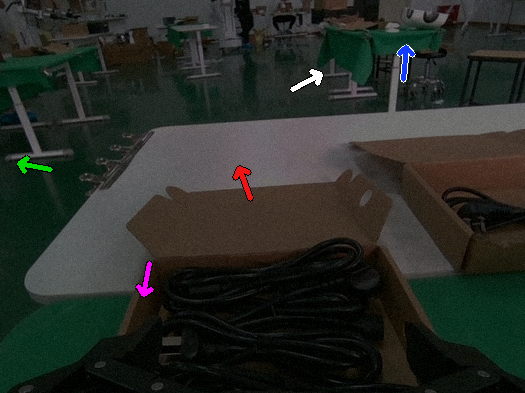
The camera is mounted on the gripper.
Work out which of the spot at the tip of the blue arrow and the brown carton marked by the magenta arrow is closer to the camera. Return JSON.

{"estimate": "brown carton marked by the magenta arrow"}

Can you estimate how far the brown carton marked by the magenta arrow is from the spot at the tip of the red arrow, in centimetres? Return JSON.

{"estimate_cm": 34.5}

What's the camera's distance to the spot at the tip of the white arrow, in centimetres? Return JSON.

{"estimate_cm": 481.7}

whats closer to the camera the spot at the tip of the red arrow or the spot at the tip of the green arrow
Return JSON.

{"estimate": "spot at the tip of the red arrow"}

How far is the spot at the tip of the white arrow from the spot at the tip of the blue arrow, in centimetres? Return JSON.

{"estimate_cm": 249.9}

